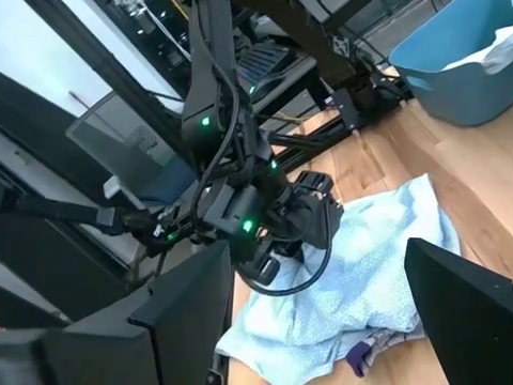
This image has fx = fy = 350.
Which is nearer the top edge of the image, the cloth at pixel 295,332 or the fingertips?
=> The fingertips.
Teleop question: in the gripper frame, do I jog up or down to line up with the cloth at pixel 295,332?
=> Down.
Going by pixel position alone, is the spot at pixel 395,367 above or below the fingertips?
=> Below.
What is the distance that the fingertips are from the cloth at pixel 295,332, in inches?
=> Roughly 13.2 in.
